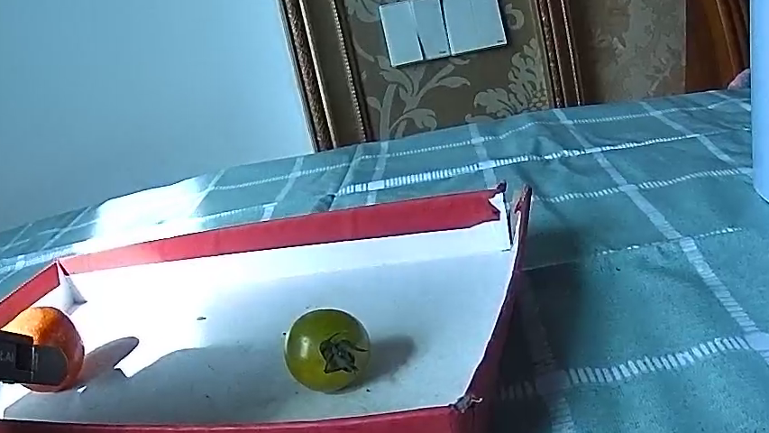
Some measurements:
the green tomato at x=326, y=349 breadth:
3.3cm.
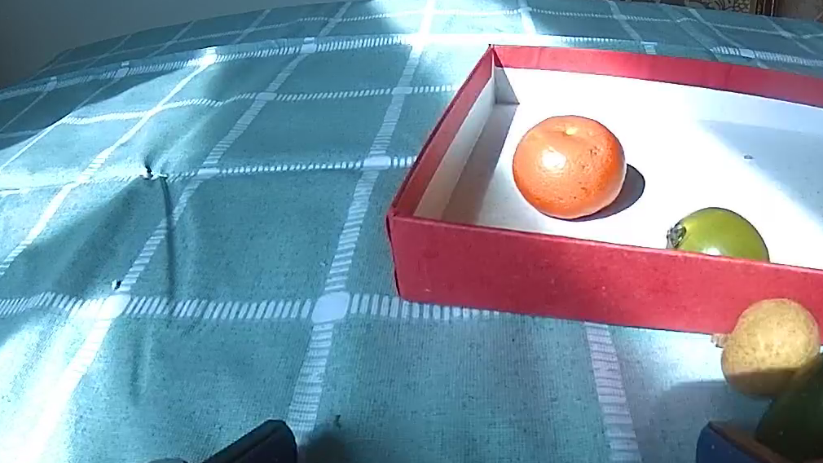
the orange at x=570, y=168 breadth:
4.3cm.
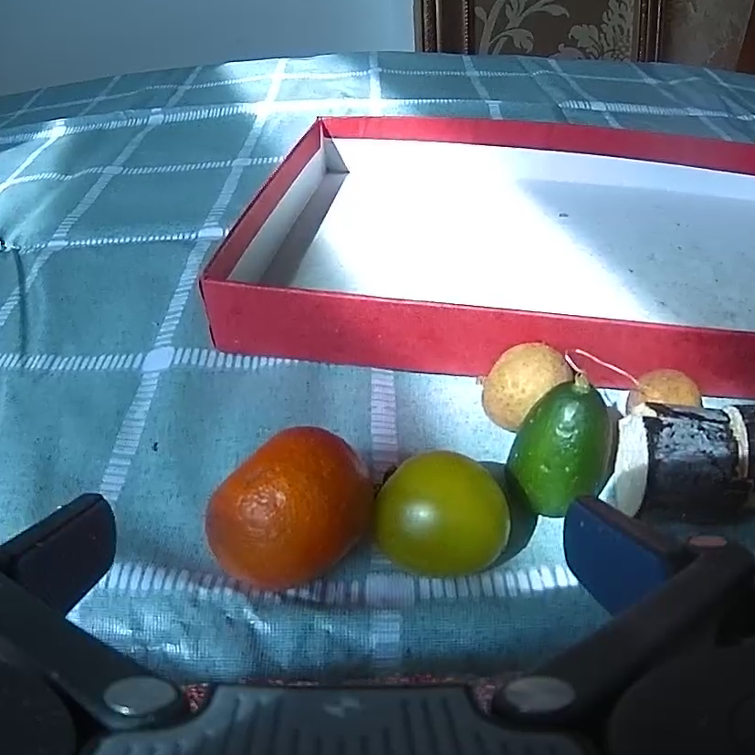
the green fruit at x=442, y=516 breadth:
3.5cm.
